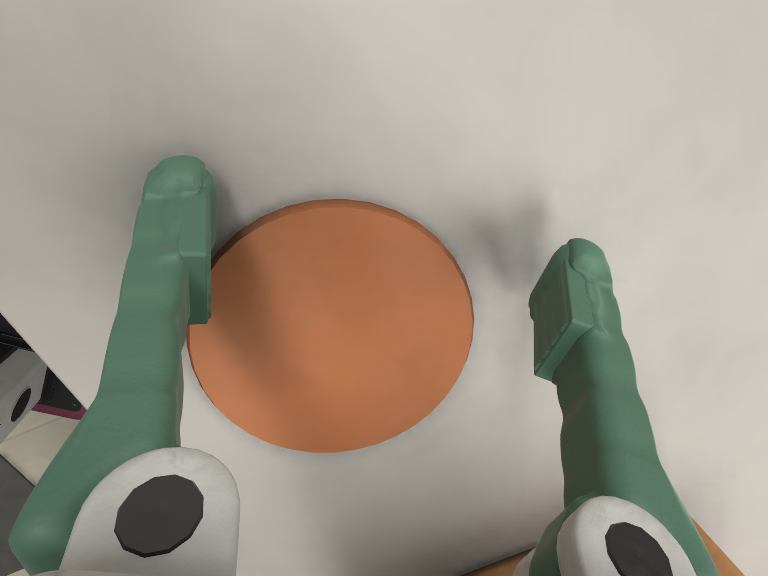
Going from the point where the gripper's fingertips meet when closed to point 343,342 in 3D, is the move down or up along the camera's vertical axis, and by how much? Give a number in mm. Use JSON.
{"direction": "down", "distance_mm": 34}

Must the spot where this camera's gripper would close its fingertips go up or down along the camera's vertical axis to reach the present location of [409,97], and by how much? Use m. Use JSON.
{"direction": "up", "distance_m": 0.041}

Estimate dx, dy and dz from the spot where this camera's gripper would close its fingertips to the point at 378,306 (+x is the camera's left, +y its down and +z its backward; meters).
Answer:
(0.003, 0.021, -0.012)

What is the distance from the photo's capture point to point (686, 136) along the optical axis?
0.146 metres

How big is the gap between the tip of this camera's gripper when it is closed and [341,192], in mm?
20

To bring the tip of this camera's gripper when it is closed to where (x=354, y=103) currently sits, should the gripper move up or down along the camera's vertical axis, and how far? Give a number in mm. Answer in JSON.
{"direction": "up", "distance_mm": 38}

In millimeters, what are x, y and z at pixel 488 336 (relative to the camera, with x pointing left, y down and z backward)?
(-40, 19, -166)

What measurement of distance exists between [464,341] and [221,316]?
84 mm

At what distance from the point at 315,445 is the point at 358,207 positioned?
93mm

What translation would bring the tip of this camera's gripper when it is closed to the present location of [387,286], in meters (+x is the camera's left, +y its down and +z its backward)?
(0.000, 0.015, -0.009)

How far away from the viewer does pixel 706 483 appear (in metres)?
0.225

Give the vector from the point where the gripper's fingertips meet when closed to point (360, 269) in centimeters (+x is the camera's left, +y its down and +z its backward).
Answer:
(0.9, 0.9, -0.5)

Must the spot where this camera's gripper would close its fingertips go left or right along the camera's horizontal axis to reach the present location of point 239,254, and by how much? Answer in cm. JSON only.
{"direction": "left", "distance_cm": 4.5}

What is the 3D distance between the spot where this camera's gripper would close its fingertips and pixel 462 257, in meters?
0.031

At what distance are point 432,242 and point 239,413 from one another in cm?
9.1

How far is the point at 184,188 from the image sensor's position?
0.107 metres

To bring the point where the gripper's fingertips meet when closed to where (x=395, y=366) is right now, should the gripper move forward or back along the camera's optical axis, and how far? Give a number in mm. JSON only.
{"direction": "forward", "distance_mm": 23}

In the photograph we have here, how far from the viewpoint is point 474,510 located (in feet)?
0.670

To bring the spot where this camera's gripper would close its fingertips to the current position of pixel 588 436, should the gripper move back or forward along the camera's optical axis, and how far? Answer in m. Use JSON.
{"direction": "back", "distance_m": 0.049}

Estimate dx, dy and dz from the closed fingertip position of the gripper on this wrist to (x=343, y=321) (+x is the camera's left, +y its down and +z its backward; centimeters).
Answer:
(1.5, 2.6, -1.2)
